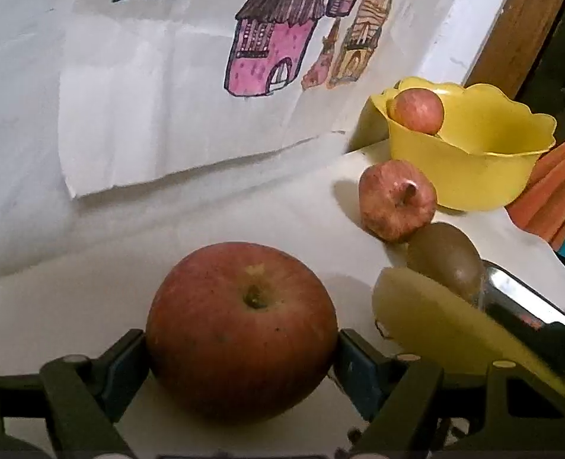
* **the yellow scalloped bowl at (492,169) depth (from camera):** 388 millimetres.
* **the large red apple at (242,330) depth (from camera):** 121 millimetres.
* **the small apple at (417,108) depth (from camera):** 451 millimetres.
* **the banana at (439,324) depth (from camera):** 176 millimetres.
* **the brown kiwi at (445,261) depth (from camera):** 287 millimetres.
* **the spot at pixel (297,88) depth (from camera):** 285 millimetres.
